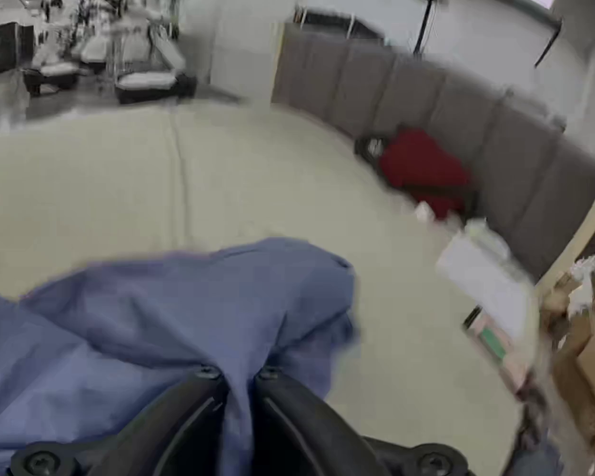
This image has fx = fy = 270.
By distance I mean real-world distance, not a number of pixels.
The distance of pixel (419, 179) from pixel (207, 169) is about 47 centimeters.
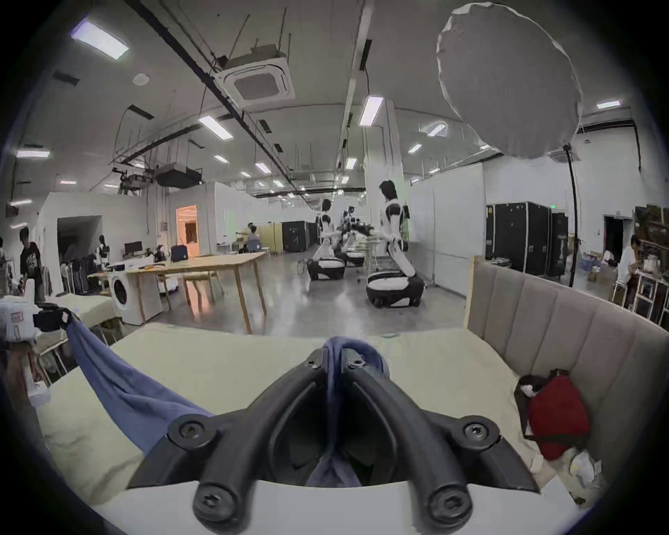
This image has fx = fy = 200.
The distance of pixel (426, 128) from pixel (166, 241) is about 1078 centimeters.
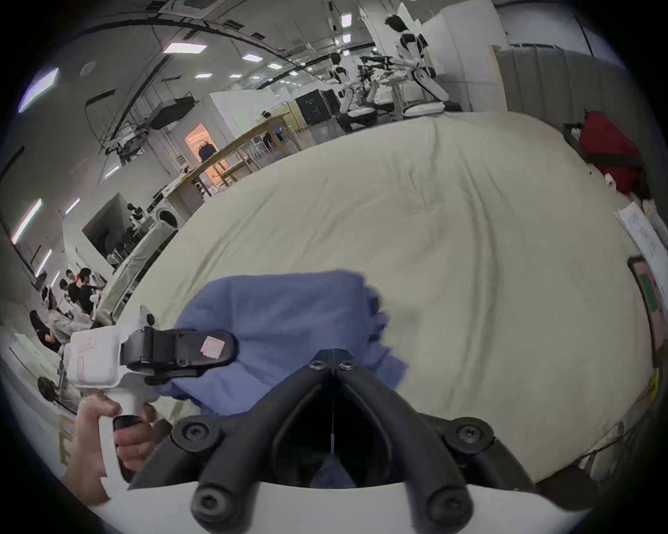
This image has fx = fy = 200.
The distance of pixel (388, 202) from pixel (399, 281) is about 16 centimeters.
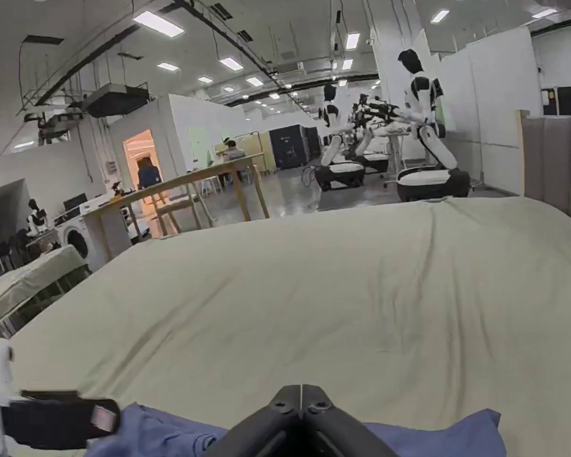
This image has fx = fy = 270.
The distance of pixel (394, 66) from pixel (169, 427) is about 630 centimeters.
